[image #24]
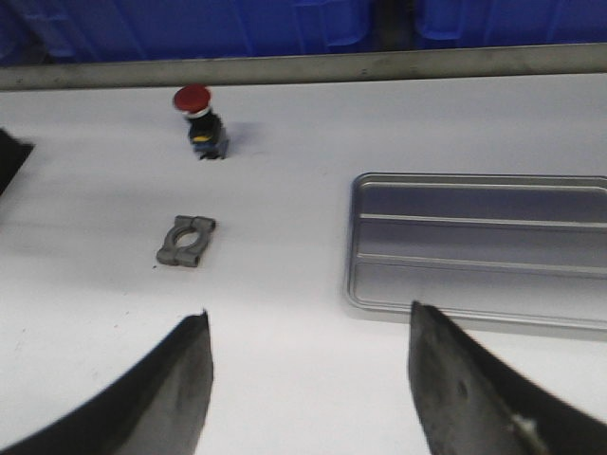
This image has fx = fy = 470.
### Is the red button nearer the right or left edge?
Left.

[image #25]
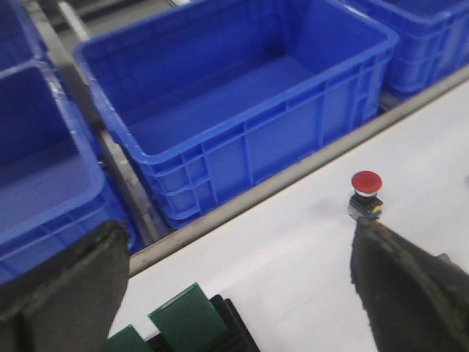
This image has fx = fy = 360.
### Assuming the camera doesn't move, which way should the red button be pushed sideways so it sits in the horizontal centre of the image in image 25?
Left.

